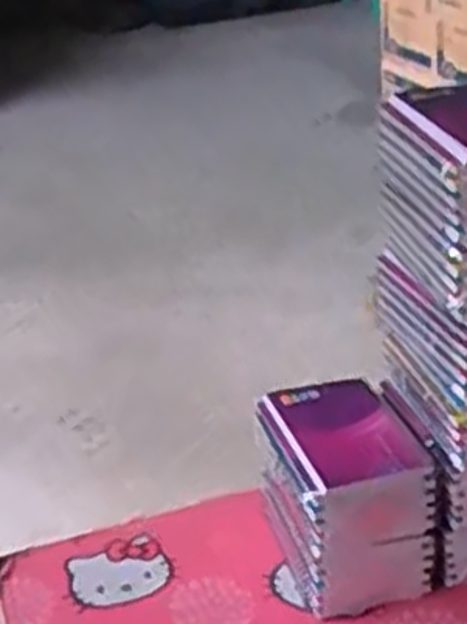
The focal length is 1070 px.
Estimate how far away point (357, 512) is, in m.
0.76
